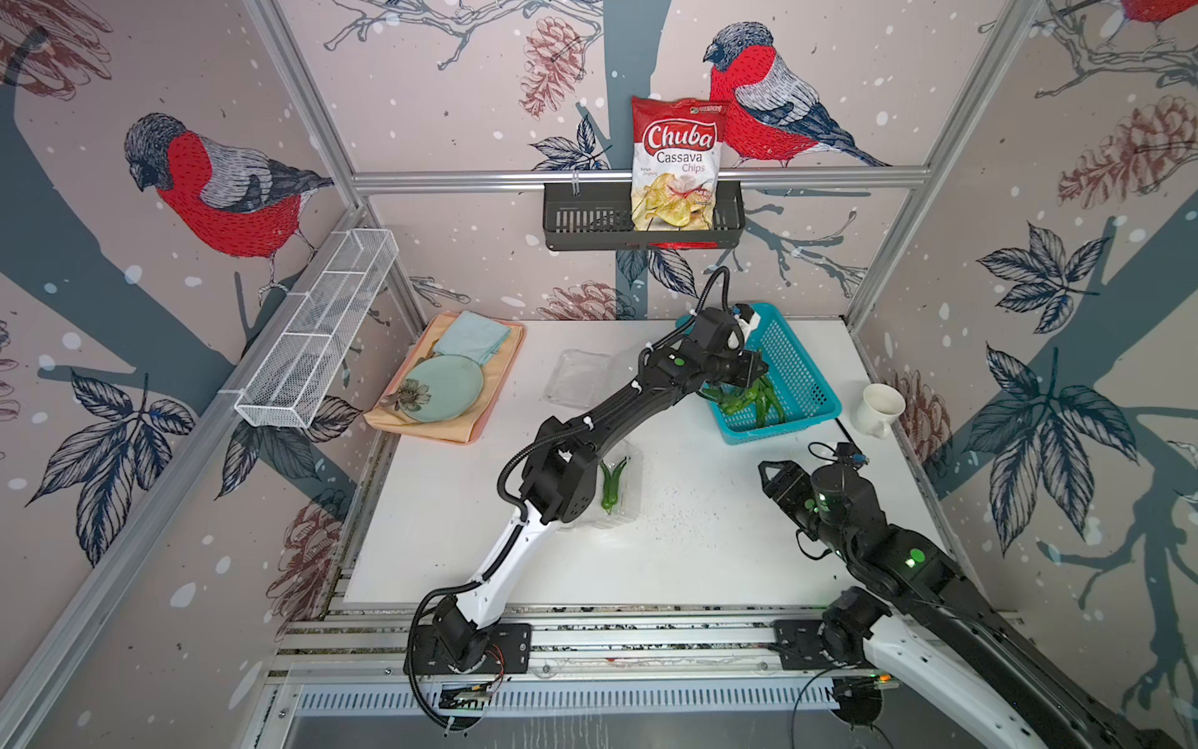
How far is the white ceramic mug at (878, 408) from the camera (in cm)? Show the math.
Edge pixels: (867, 431), (890, 386)
True size ≈ 11.1 cm
Apparent size = √((890 - 867)² + (431 - 386)²) = 51 px
Focal length ≈ 450 px
Depth = focal length × true size / apparent size = 450 × 11.1 / 51 = 97.9 cm
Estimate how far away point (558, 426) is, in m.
0.605
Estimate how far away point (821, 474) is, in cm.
59.3
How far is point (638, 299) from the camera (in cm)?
122.2
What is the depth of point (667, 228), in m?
0.885
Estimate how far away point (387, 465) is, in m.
0.988
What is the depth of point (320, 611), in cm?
82.9
